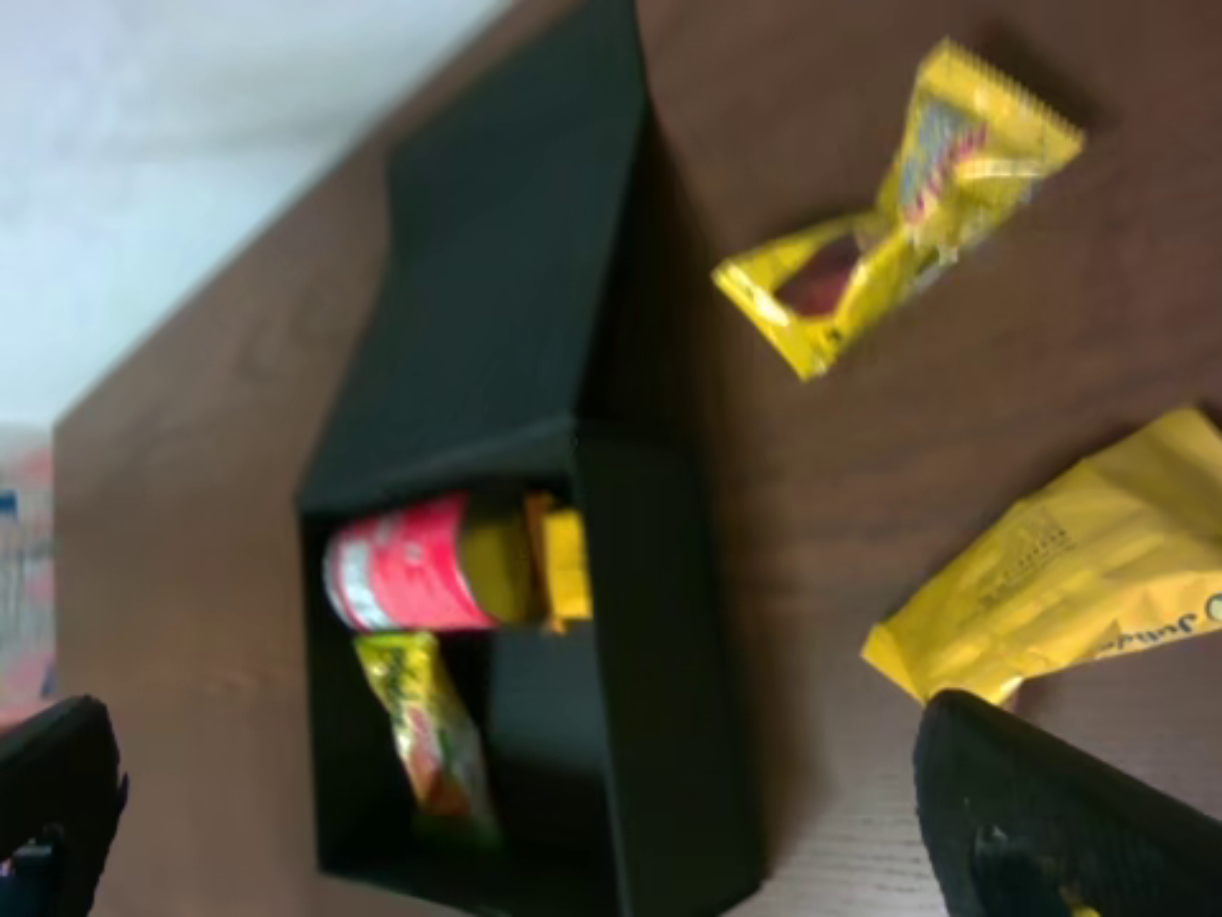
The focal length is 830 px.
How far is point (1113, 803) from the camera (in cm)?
6.5
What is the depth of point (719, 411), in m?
0.341
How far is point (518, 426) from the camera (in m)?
0.312
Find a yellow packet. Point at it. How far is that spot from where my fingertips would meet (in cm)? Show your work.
Where the fingertips would meet: pixel (502, 758), depth ≈ 9.5 cm
Yellow packet: pixel (1154, 551), depth ≈ 20.7 cm
Forward = object depth − fingertip depth = 20.7 − 9.5 = 11.2 cm
Right of the fingertips ≈ 16.5 cm
Down from the fingertips ≈ -1.0 cm
Total distance = √(forward² + right² + down²) = √(11.2² + 16.5² + (-1.0)²) = 20.0 cm
